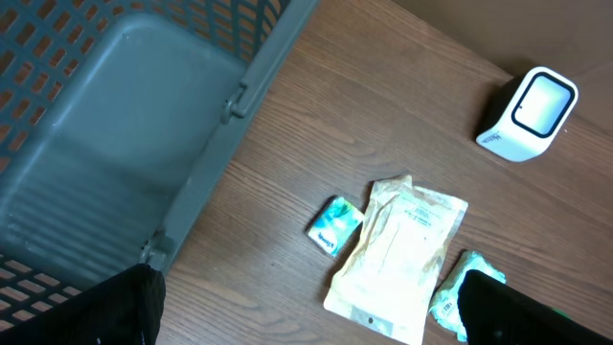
The longest visible dimension of the small teal packet is 7.3 centimeters.
The breadth of the small teal packet is about 5.0 centimeters.
The beige pouch at pixel (384,282) and the white barcode scanner at pixel (534,101) sit about 34.9 centimeters from each other.
Relative to the camera, the small teal packet sits at a depth of 44.0 centimeters.
